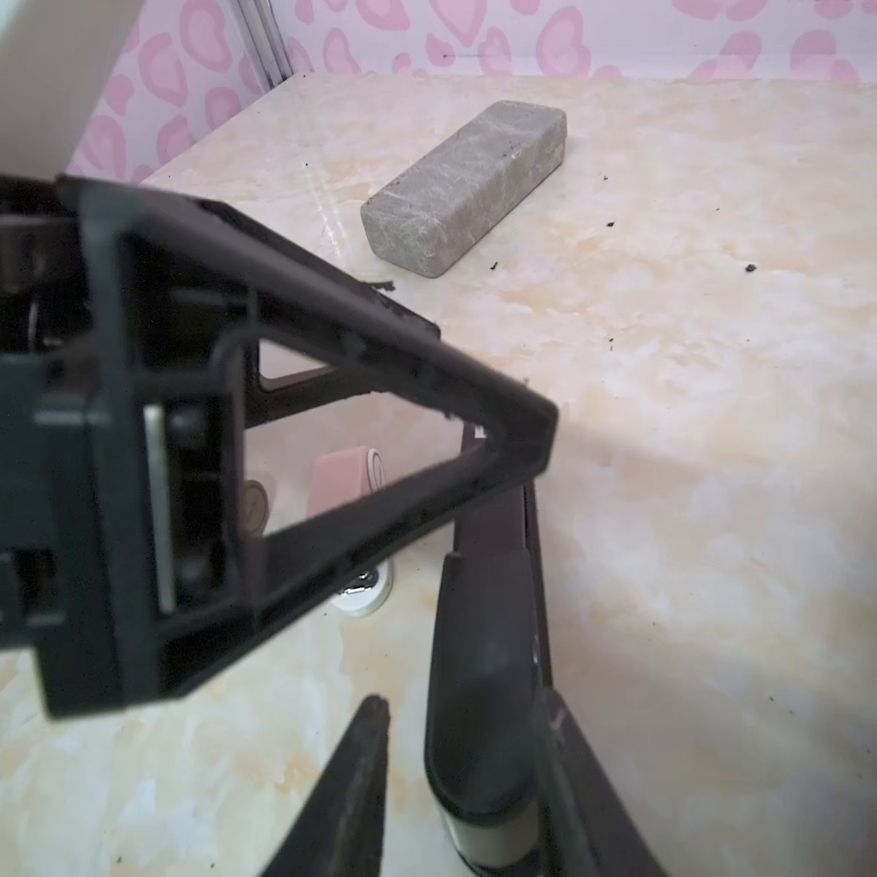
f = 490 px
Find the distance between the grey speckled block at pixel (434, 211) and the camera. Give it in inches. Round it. Looks like 12in.
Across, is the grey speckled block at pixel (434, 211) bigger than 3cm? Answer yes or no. Yes.
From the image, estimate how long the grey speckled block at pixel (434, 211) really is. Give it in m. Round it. Around 0.16m, longest side.
